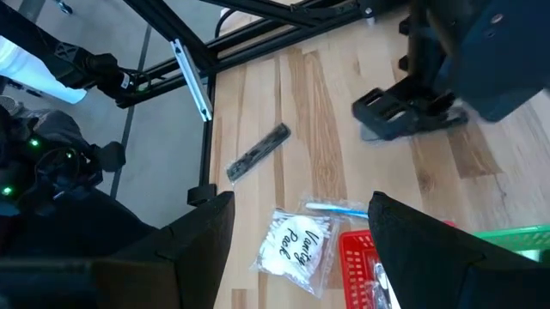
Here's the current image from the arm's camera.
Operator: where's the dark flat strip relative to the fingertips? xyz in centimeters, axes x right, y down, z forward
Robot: [-4.0, -2.1, 34.5]
